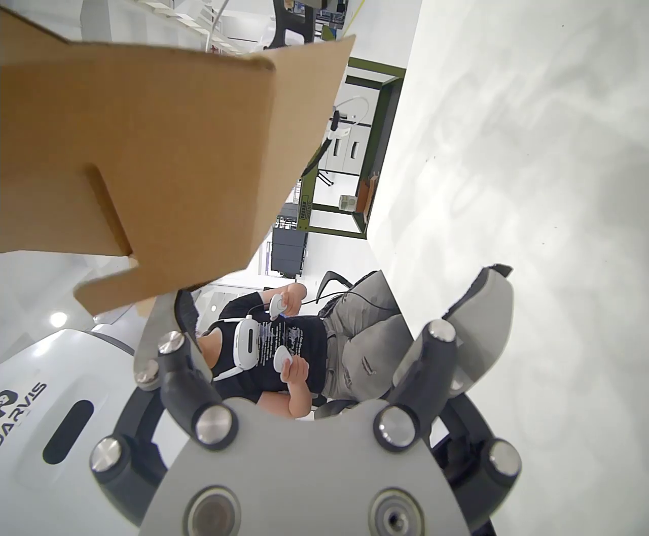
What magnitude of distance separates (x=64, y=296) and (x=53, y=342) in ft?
14.12

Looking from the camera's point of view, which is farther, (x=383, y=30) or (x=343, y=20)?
(x=343, y=20)

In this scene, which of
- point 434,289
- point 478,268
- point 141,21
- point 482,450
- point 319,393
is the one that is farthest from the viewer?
point 141,21

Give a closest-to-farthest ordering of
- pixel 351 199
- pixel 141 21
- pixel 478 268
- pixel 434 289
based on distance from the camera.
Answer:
pixel 478 268 → pixel 434 289 → pixel 351 199 → pixel 141 21

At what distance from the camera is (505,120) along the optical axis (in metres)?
0.23

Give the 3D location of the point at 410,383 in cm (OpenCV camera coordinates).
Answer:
(2.6, 3.6, 6.5)

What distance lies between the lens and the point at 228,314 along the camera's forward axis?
2.939 feet

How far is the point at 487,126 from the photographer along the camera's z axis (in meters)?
0.26

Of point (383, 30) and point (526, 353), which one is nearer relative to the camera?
point (526, 353)

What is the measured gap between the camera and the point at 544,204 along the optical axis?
0.19 m

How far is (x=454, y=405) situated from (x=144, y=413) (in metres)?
0.10

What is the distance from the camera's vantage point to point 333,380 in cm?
77.7

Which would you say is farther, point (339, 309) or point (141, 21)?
point (141, 21)

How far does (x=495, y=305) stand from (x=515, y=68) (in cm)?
28.0

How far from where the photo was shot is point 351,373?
0.73 m

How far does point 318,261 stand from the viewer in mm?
3948

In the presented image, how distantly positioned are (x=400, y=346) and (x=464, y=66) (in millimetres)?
607

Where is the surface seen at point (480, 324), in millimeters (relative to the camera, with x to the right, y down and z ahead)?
(54, 23, 78)

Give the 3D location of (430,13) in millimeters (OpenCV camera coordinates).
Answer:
(193, -408, 379)

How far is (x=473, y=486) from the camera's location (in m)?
0.06

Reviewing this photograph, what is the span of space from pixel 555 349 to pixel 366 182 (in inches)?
37.75

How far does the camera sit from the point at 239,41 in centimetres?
458.2

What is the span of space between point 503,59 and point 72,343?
651mm
